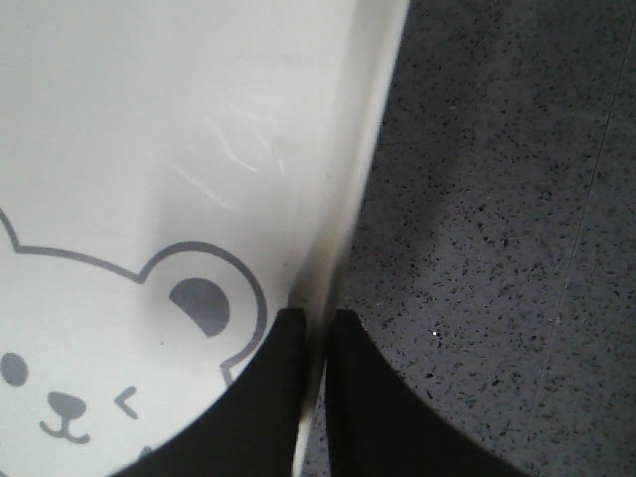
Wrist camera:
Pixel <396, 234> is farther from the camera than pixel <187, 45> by 13.4 centimetres.
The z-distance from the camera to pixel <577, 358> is 24.0 centimetres.
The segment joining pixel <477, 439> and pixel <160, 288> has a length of 18.4 centimetres.
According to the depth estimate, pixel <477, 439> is 24.2 centimetres from the camera.
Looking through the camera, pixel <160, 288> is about 13.6 centimetres away.
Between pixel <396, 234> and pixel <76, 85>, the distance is 16.8 centimetres.
